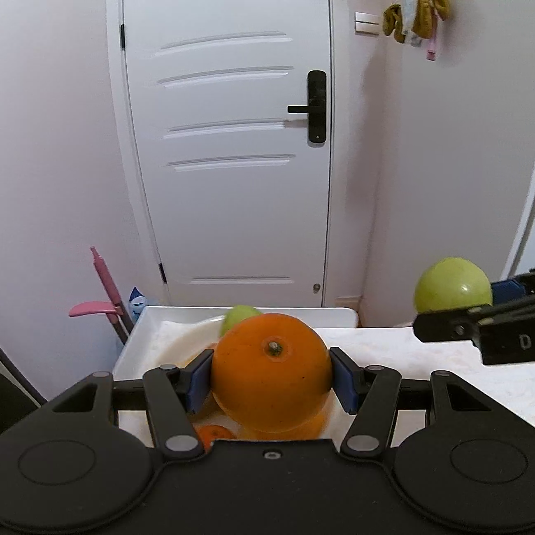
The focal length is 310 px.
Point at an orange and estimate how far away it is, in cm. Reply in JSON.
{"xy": [271, 368], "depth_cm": 11.7}
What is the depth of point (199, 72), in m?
0.891
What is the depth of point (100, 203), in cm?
94.8
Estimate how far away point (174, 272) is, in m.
1.412
